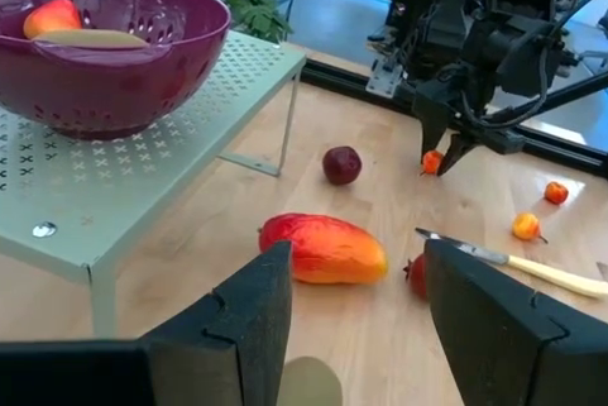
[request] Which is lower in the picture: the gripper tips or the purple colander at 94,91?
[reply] the gripper tips
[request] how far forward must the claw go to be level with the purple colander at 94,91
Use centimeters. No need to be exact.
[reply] 8 centimeters
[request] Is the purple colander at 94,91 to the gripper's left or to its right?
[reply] left
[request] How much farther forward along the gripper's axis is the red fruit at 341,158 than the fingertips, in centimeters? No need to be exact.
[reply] 37 centimeters
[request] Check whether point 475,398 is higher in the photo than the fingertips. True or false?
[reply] false
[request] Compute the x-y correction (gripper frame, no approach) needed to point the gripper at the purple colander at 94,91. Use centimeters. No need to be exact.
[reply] left 11 centimeters, then up 3 centimeters
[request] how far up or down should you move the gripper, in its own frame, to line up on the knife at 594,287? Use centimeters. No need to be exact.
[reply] down 20 centimeters
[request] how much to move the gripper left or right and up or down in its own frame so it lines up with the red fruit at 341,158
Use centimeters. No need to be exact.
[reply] right 2 centimeters, then down 8 centimeters
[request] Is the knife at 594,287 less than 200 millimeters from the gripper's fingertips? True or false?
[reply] false
